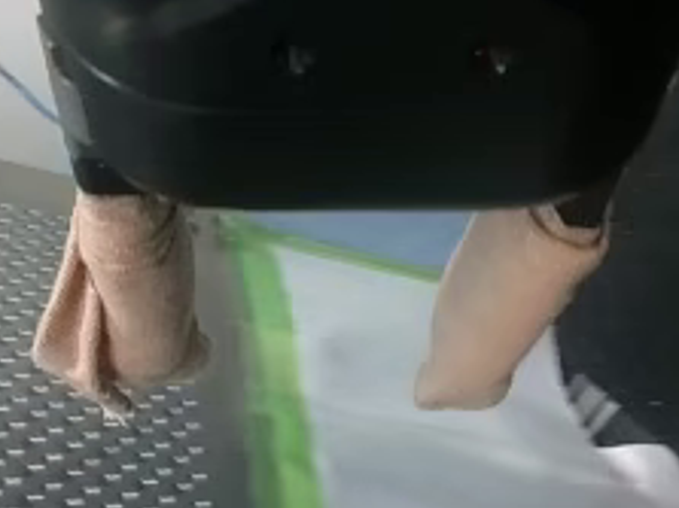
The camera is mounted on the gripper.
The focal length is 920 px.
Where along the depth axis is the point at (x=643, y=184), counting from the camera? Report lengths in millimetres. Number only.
738
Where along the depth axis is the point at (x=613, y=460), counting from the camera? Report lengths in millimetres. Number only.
712
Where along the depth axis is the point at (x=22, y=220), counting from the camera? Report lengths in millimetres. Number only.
645
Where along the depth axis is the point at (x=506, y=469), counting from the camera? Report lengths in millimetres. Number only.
633
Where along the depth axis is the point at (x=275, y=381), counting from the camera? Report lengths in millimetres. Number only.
600
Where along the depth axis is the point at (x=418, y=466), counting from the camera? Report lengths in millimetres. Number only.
592
